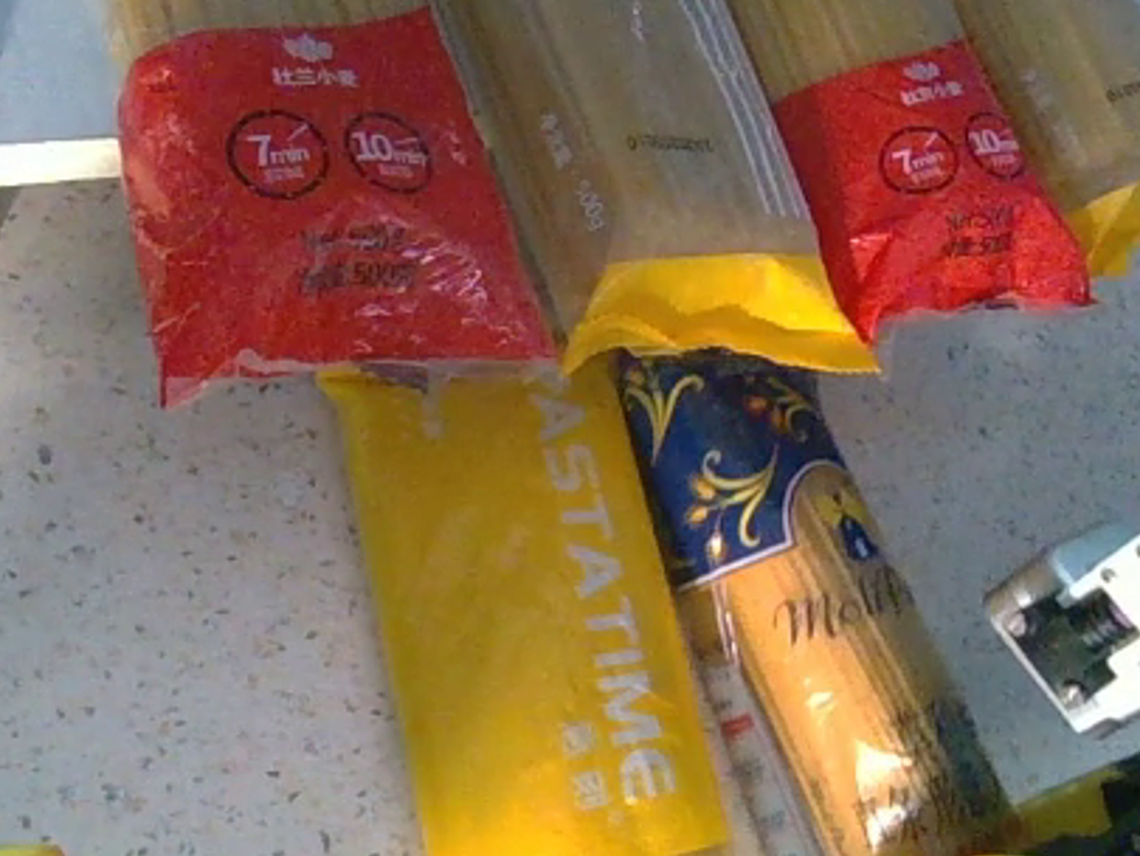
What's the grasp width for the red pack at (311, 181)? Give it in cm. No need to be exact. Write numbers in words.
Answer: Eight centimetres.
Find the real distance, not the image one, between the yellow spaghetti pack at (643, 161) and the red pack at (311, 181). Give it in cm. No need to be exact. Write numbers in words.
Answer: Eight centimetres.
